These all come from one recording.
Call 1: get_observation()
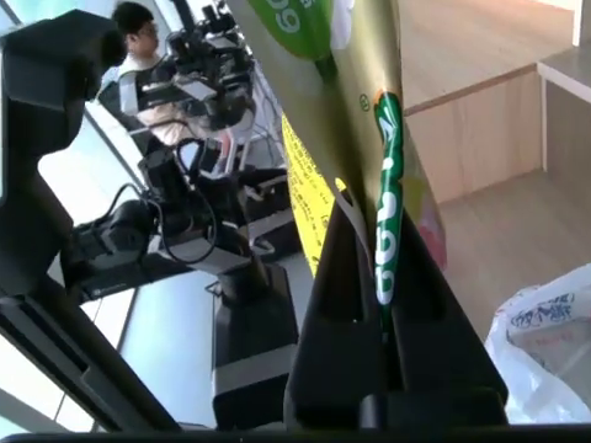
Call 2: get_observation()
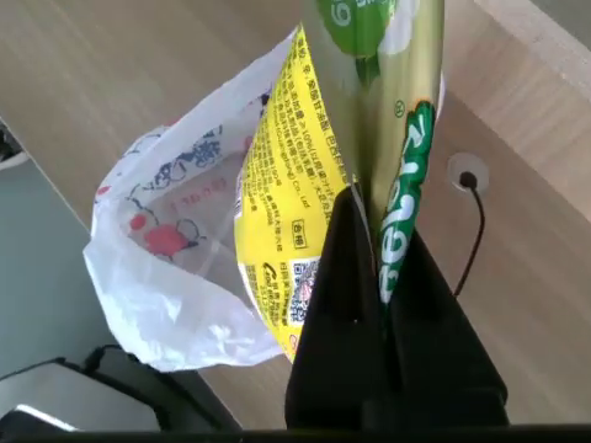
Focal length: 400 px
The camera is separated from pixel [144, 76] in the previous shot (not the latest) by 164 centimeters.
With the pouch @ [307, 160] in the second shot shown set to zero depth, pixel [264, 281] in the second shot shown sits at 3 centimeters.
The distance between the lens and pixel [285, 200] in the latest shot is 14 centimeters.
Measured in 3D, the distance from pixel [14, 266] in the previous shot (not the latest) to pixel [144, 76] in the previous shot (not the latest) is 153 centimeters.
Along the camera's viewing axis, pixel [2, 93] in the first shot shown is 22 centimeters out.
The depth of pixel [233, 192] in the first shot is 68 centimeters.
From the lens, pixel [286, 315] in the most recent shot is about 15 centimeters away.
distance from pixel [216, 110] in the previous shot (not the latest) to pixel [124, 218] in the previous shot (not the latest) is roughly 113 centimeters
